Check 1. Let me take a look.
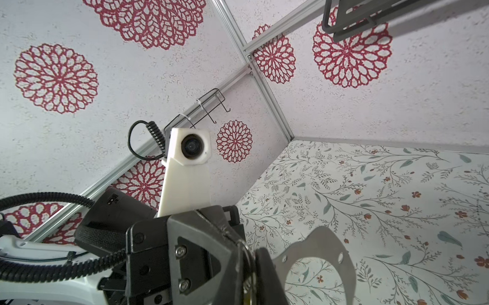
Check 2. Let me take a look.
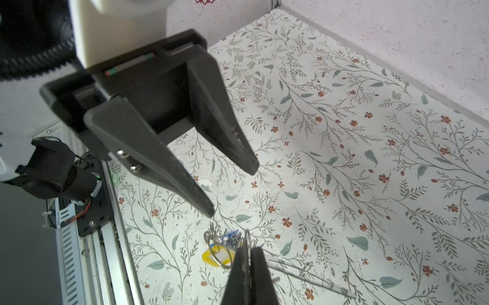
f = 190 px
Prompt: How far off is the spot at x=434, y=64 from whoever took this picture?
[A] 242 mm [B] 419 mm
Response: [B]

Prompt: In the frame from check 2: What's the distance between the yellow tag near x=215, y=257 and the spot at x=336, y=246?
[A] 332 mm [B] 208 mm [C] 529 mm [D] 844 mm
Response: [B]

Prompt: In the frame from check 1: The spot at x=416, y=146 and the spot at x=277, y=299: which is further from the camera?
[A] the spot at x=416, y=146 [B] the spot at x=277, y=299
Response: [A]

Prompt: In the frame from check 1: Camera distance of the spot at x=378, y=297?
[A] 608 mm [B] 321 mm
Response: [B]

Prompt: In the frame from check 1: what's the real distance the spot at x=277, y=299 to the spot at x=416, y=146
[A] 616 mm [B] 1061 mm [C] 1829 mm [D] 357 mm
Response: [A]

